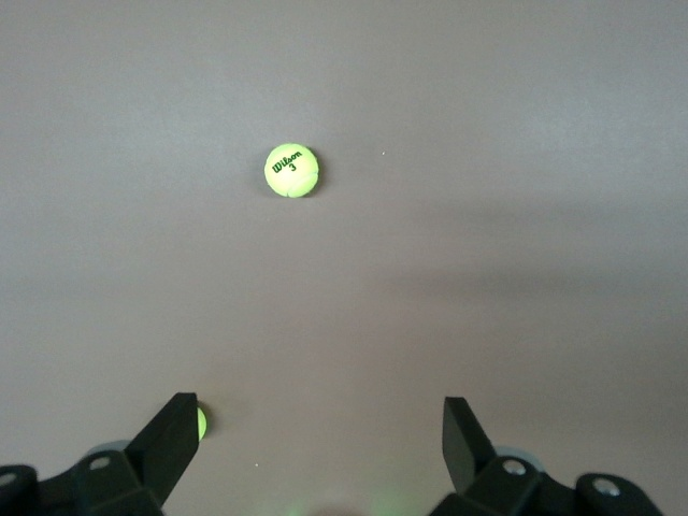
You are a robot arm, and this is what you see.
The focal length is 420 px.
Estimate the distance between the camera and point [253, 273]. Answer: approx. 609mm
How far does point [20, 277] lie from the point of view of this shot? Answer: approx. 622mm
How far is point [525, 185] from me, looking through this camera? Answer: approx. 569mm
How much distance separates the camera from point [493, 391]? Answer: approx. 640mm
How long would a straight line from point [569, 213] to point [253, 273] be? Answer: approx. 455mm
Say the depth of point [569, 213]. Answer: approx. 576mm
